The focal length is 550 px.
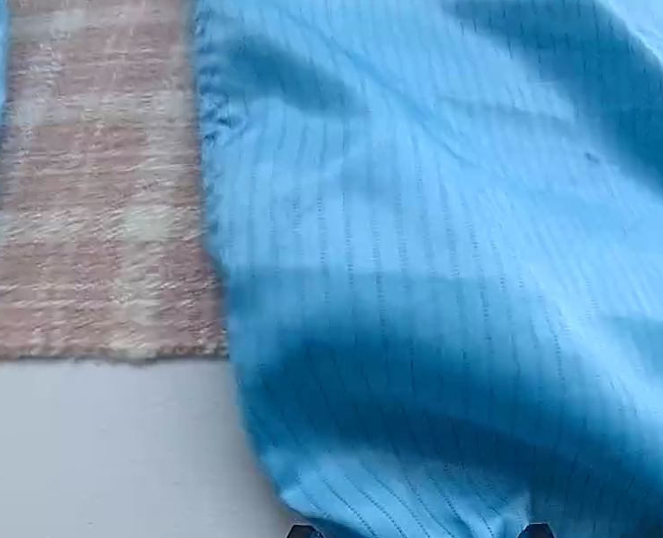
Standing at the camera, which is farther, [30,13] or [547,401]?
[30,13]

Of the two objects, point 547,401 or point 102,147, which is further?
point 102,147

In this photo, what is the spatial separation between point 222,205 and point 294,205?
2.0 centimetres

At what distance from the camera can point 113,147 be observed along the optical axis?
159 millimetres

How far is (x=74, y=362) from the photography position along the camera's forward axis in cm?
13.9

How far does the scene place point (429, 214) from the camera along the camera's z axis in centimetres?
12.9

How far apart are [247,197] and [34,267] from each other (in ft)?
0.222

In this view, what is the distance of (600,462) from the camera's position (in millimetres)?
115

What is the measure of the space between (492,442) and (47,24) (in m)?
0.205

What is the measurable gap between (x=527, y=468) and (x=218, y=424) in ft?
0.266

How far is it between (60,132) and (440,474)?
0.153 meters

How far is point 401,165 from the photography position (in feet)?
0.450

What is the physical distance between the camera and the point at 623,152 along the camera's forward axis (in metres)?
0.182

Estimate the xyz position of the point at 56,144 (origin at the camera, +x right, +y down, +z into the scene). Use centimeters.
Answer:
(-8.8, -4.4, 15.7)

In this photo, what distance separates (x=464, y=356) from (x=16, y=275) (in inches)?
5.03

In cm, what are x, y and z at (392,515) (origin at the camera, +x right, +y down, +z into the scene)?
(1.3, 5.6, 11.6)

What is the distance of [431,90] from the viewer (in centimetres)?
17.6

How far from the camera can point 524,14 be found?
0.626 feet

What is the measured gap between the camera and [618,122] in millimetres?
184

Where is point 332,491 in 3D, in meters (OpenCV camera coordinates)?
(-0.001, 0.051, 0.119)
